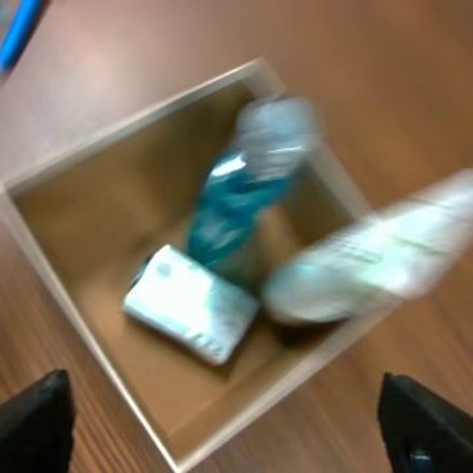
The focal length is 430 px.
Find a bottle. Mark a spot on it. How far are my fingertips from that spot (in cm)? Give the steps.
Where the fingertips would meet: at (236, 391), depth ≈ 9.5 cm
Bottle: at (277, 135), depth ≈ 19.1 cm
Forward = object depth - fingertip depth = 19.1 - 9.5 = 9.6 cm
Right of the fingertips ≈ 1.8 cm
Down from the fingertips ≈ -7.9 cm
Straight-line distance = √(forward² + right² + down²) = √(9.6² + 1.8² + (-7.9)²) = 12.6 cm
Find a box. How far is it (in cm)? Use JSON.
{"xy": [93, 208], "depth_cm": 33.6}
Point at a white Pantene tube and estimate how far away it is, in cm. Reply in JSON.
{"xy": [380, 260], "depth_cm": 18.1}
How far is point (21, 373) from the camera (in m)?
0.300
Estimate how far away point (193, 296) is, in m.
0.313
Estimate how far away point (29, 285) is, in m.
0.316
